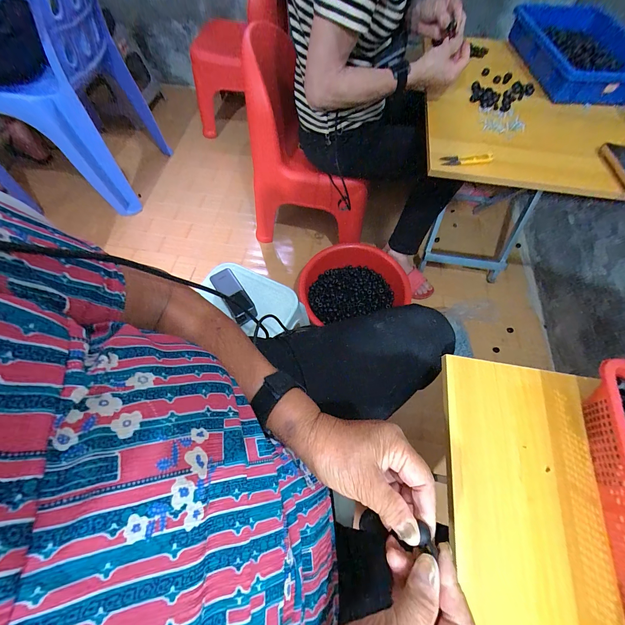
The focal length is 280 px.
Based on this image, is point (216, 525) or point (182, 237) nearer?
point (216, 525)

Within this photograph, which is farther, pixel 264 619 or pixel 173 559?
pixel 264 619

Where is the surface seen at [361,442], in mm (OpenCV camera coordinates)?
(42, 112, 236)

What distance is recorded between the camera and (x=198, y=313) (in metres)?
0.279

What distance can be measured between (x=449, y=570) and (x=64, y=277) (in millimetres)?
335

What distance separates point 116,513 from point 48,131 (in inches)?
43.87

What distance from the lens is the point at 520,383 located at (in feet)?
1.207

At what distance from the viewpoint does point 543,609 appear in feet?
0.892

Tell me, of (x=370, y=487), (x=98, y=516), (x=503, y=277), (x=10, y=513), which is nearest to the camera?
(x=10, y=513)

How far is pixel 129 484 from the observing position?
133 mm

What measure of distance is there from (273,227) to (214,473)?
39.78 inches

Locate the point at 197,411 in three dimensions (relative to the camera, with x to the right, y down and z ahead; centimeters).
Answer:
(-7.2, 6.2, 17.3)

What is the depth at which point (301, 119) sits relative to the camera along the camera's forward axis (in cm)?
69.7

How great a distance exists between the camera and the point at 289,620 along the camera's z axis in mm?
181

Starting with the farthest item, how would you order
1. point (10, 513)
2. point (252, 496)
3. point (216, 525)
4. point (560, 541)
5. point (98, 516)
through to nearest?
point (560, 541), point (252, 496), point (216, 525), point (98, 516), point (10, 513)

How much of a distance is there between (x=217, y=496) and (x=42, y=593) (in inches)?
3.12

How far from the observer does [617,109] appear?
0.643 metres

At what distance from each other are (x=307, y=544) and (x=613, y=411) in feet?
1.162

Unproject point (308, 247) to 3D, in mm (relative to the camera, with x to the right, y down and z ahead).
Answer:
(-15, -259, 1107)

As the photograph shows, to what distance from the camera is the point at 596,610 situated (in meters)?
0.273

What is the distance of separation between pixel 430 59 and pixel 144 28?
1.114 meters

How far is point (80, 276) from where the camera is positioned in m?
0.187

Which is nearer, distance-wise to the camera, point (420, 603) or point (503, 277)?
point (420, 603)
